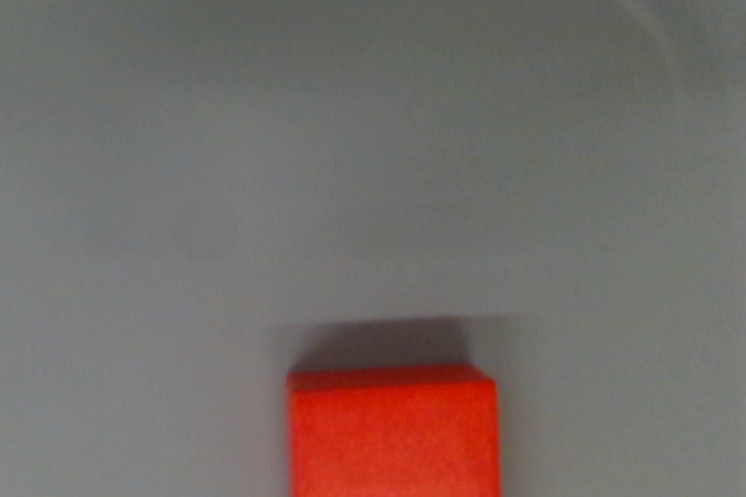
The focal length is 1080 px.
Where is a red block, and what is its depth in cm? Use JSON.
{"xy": [396, 494], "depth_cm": 23.9}
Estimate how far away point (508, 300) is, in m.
0.259
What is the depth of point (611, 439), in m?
0.261
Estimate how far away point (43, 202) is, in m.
0.255
